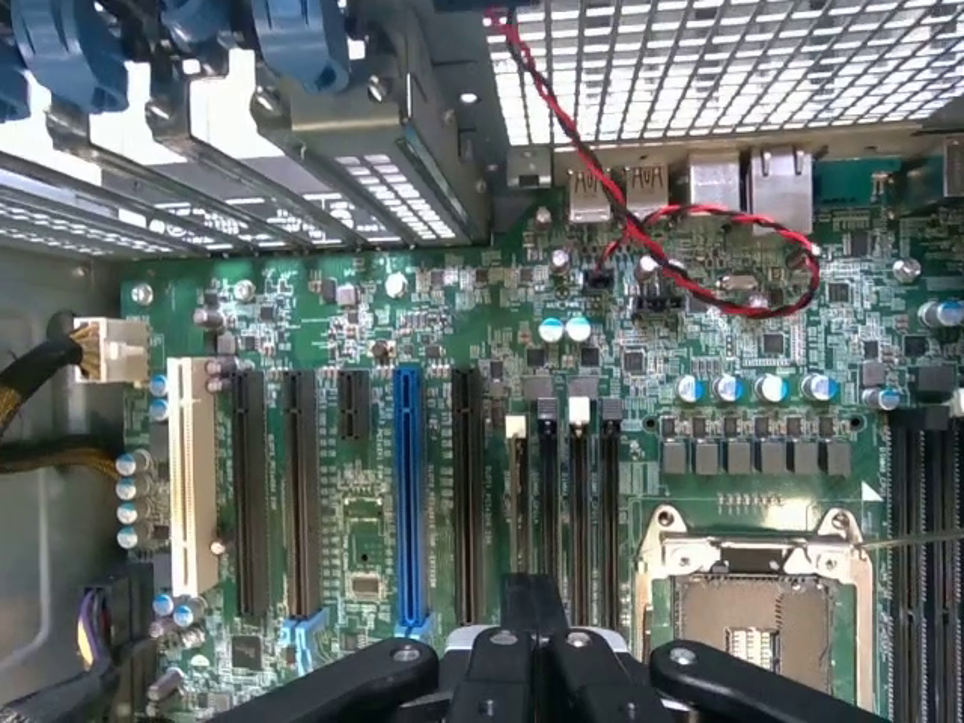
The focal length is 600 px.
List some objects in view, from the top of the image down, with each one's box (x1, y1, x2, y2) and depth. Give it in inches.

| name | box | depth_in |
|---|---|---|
| blue plastic latch | [252, 0, 349, 93] | 3.6 |
| blue plastic latch | [11, 0, 128, 113] | 3.7 |
| green computer motherboard | [124, 160, 964, 720] | 8.2 |
| white power connector | [74, 318, 149, 386] | 8.3 |
| white PCI slot | [167, 358, 218, 596] | 8.2 |
| blue expansion slot | [393, 366, 428, 628] | 8.2 |
| black RAM slot | [452, 368, 487, 624] | 8.0 |
| black expansion slot | [337, 369, 371, 441] | 8.2 |
| black expansion slot | [283, 371, 321, 618] | 8.4 |
| black RAM slot | [232, 372, 271, 616] | 8.6 |
| black expansion slot | [890, 416, 928, 721] | 7.6 |
| black RAM slot | [538, 419, 559, 580] | 7.6 |
| black RAM slot | [599, 420, 621, 631] | 7.6 |
| black expansion slot | [923, 420, 962, 723] | 7.4 |
| black RAM slot | [569, 426, 592, 625] | 8.0 |
| black RAM slot | [511, 437, 532, 572] | 8.2 |
| blue plastic latch | [294, 609, 328, 676] | 8.1 |

